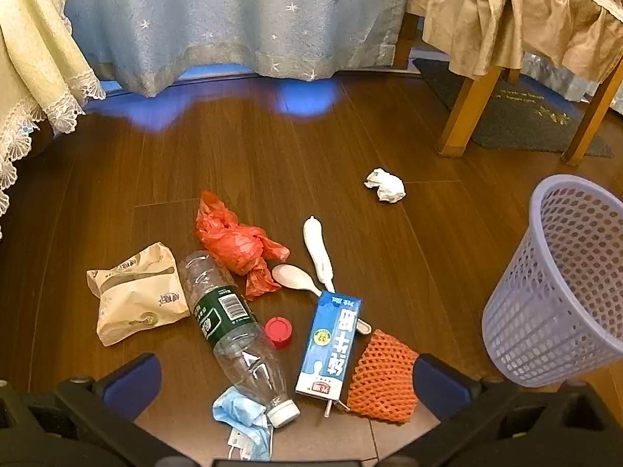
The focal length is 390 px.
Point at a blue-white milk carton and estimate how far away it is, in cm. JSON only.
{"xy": [332, 349], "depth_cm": 41.7}
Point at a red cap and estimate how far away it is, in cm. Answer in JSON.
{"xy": [279, 332], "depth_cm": 45.3}
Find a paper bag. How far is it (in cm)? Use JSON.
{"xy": [139, 293], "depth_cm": 43.6}
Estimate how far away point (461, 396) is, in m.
0.097
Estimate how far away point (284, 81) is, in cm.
78.0
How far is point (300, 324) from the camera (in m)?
0.484
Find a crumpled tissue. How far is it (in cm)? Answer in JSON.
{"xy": [384, 185], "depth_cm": 57.3}
